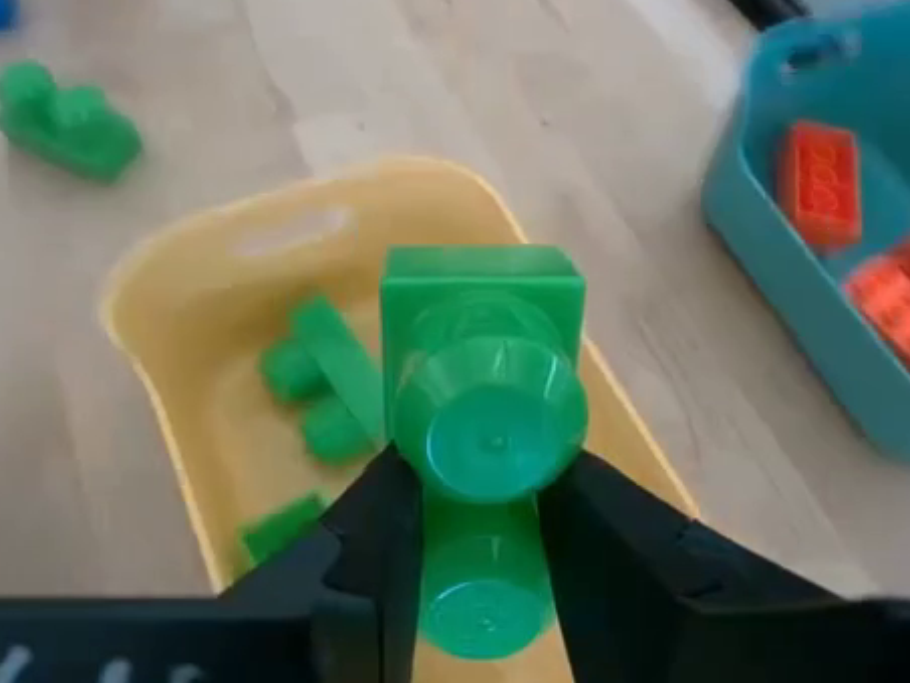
Can you estimate how wide the orange block @ 820,176 actually is? A rough figure will do. Answer: 4 cm.
depth check: the green block @ 59,123 vs the yellow bin @ 206,287, which is farther Answer: The green block.
What would the orange block @ 820,176 measure tip to tip? A rough figure will do. Answer: 7 cm.
